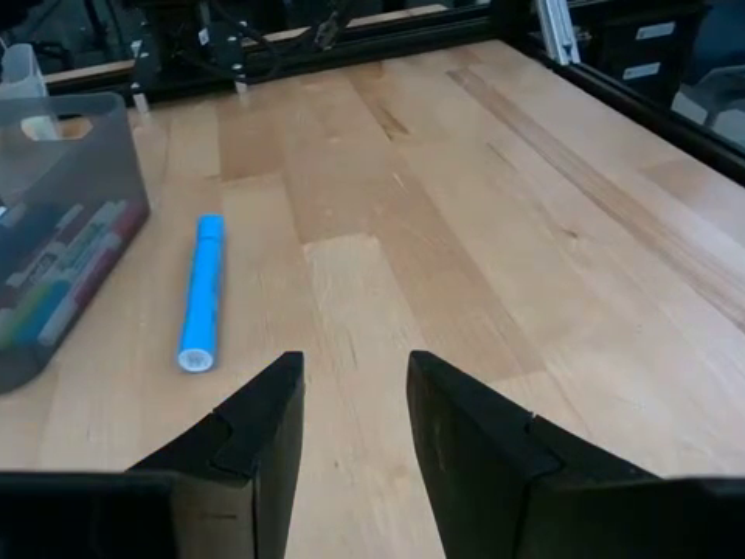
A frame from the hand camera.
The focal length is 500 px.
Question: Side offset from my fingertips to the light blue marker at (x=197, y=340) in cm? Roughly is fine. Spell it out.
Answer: left: seven centimetres

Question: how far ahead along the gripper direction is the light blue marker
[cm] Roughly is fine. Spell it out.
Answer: twelve centimetres

